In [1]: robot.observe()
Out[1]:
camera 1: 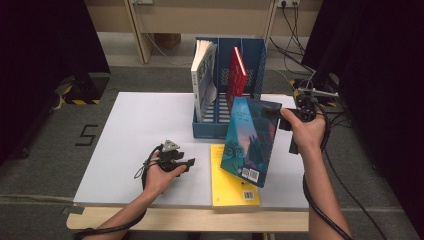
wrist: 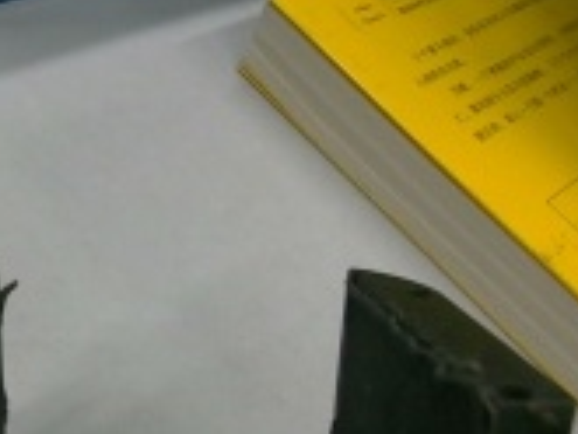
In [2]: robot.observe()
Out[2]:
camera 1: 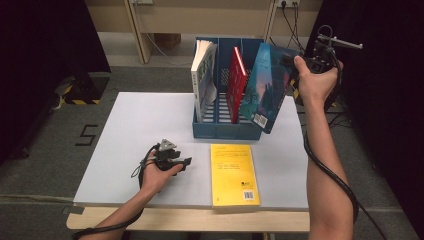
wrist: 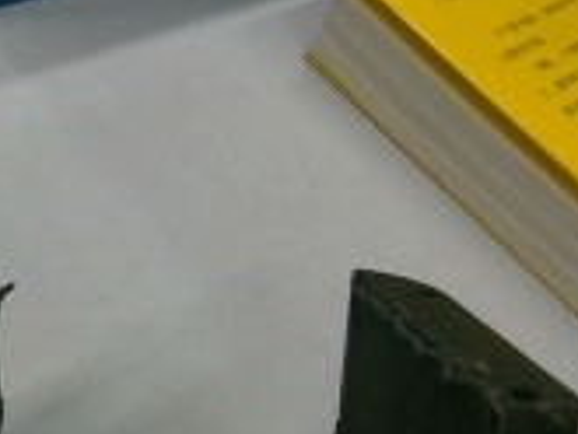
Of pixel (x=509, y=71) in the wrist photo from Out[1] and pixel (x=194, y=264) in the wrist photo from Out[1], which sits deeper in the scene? pixel (x=509, y=71) in the wrist photo from Out[1]
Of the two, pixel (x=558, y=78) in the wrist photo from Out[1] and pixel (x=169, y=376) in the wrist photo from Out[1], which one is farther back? pixel (x=558, y=78) in the wrist photo from Out[1]
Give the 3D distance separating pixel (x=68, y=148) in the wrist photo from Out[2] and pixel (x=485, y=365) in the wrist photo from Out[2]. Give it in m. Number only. 0.100
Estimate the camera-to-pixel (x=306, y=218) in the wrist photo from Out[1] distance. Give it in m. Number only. 0.170
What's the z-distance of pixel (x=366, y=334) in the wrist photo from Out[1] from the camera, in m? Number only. 0.095
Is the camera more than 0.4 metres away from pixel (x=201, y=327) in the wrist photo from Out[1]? No.
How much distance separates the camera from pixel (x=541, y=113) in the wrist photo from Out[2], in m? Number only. 0.167
